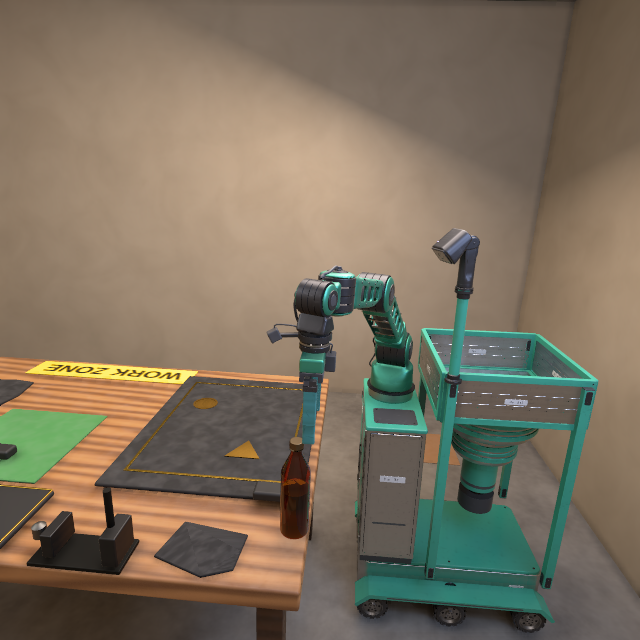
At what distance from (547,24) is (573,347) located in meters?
1.96

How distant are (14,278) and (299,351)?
2.27 metres

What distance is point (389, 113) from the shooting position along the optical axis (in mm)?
2868

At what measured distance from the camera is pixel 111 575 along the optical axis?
904 mm

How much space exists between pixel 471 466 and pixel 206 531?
1.04 m

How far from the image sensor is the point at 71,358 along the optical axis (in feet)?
11.65

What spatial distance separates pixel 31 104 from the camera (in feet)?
9.91

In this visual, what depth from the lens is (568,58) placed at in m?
2.66

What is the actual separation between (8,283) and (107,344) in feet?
2.86

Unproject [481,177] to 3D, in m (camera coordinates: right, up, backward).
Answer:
(1.077, 0.950, -2.935)

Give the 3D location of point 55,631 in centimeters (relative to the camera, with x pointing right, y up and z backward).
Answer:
(-92.8, -109.3, -154.5)

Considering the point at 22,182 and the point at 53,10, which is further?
the point at 22,182

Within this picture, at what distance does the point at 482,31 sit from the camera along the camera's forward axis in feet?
8.86

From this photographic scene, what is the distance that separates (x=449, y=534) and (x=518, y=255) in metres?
2.03

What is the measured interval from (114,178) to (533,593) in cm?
335.7

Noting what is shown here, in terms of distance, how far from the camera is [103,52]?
289.5cm

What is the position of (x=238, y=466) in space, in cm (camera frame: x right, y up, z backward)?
(-23.1, -41.5, -124.6)

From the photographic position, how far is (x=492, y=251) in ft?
10.06

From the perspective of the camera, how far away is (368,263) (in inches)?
124.17

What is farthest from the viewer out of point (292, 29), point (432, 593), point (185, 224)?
point (185, 224)

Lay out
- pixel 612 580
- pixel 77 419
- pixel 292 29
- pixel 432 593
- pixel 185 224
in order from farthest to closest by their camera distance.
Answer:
pixel 185 224 → pixel 292 29 → pixel 612 580 → pixel 432 593 → pixel 77 419

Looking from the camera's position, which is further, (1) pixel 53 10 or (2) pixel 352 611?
(1) pixel 53 10

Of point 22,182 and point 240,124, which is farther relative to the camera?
point 22,182
